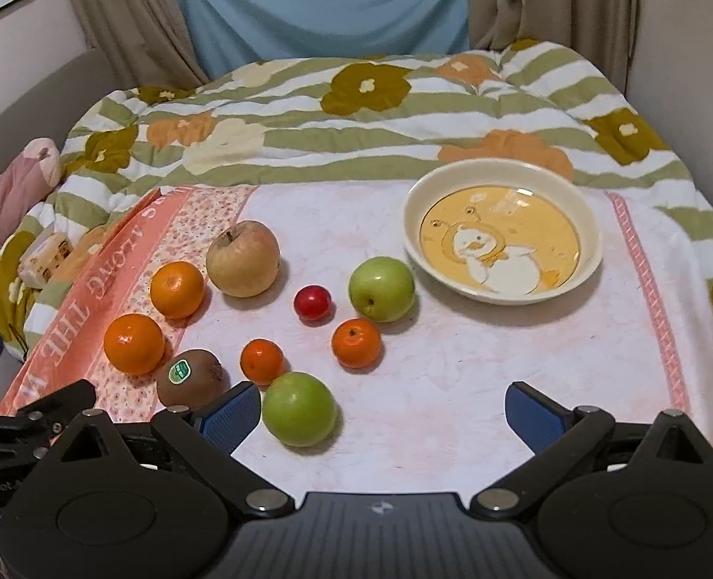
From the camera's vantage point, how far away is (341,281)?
375 mm

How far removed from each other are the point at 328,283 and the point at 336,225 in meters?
0.08

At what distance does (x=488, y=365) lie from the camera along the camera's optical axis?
295 millimetres

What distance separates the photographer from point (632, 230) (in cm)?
35.4

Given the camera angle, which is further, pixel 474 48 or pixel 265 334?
pixel 474 48

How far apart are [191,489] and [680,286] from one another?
41.7 cm

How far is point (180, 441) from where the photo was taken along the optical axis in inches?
2.99

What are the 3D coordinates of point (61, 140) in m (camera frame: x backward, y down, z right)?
(-1.046, -0.536, -1.074)

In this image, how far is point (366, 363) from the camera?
0.996ft

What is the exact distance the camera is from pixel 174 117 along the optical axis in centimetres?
108.8

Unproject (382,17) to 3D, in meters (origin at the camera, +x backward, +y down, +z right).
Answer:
(-1.272, -1.063, 0.086)

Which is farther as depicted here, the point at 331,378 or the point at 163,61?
the point at 163,61

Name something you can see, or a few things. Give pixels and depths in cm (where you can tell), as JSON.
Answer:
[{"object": "cream bear bowl", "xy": [414, 221], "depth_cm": 38.7}, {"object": "small packet", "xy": [48, 255], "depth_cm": 73.1}, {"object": "flowered green-striped quilt", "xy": [375, 115], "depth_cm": 90.6}, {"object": "blue sheet", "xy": [321, 9], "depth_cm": 126.7}, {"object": "pink cloth", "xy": [454, 389], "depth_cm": 28.8}, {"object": "pink soft toy", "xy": [10, 194]}]

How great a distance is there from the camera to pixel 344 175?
2.601 feet

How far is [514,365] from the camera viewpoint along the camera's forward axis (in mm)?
290

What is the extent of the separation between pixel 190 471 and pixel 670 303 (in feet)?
1.31

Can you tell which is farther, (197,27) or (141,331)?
(197,27)

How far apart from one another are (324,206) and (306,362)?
0.20 meters
